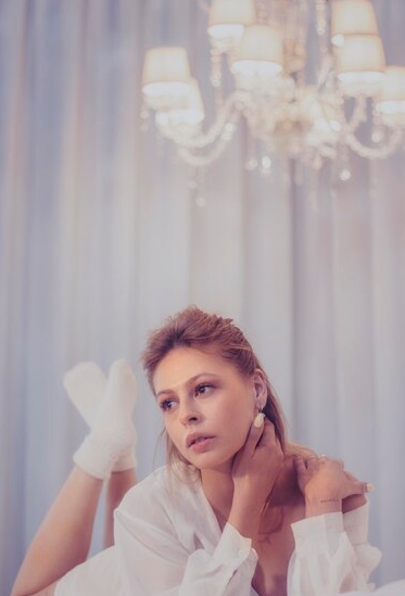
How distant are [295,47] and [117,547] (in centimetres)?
184

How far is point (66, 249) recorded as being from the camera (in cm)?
362

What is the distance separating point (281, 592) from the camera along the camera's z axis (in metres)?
1.69

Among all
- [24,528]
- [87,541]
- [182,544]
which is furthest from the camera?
[24,528]

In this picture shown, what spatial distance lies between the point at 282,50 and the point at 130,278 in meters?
1.13

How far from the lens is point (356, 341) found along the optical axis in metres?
3.64

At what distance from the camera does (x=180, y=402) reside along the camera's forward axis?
5.25ft

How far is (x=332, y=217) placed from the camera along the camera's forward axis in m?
3.71

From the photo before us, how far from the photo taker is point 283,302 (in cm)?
367

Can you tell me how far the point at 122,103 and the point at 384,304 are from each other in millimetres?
1248

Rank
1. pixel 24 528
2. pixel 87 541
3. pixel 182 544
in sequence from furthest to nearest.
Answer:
pixel 24 528 > pixel 87 541 > pixel 182 544

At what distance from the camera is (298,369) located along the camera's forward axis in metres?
3.70

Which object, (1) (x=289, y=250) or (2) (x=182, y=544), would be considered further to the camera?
(1) (x=289, y=250)

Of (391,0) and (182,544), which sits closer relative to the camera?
(182,544)

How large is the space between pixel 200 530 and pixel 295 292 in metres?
2.13

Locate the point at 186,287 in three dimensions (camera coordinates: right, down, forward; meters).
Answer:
(-0.06, -0.04, 3.66)

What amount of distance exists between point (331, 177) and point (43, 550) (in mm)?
2017

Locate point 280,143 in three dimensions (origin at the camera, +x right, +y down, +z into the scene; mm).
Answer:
(247, -487, 3073)

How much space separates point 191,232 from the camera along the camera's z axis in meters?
3.68

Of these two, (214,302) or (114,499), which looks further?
(214,302)

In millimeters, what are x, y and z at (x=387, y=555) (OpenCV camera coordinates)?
(666, 929, 3518)

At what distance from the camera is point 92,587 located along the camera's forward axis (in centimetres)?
199

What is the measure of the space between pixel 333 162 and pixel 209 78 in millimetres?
577
